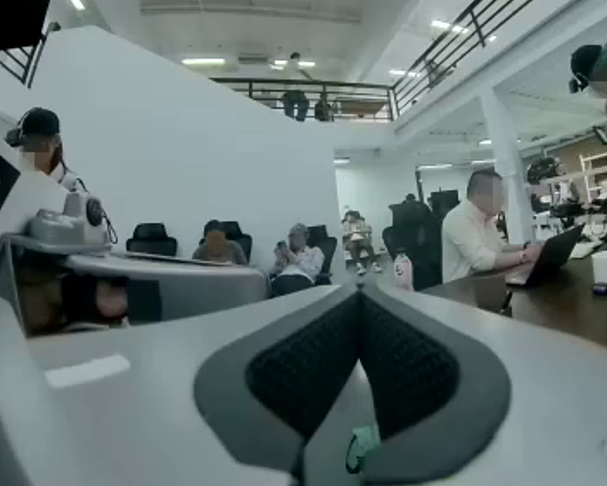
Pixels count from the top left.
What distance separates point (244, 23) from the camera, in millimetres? 4714mm
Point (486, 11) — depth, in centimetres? 180.4cm
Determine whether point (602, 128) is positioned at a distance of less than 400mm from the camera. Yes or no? no
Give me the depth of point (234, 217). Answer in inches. 110.2in
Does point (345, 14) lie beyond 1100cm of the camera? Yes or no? no
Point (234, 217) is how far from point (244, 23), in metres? 5.042m
